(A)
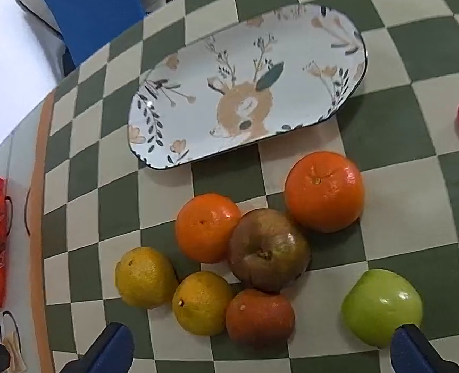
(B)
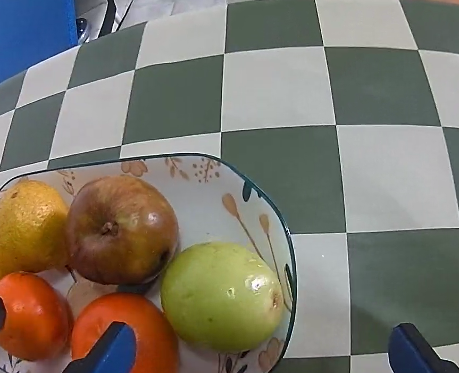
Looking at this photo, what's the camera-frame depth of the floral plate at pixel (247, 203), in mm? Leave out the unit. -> 184
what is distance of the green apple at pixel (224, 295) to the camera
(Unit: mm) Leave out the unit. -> 136
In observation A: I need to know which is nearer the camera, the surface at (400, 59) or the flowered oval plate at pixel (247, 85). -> surface at (400, 59)
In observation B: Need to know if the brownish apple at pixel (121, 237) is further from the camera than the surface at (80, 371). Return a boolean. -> True
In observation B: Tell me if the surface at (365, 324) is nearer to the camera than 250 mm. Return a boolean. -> True
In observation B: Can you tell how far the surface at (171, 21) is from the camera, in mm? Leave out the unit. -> 283
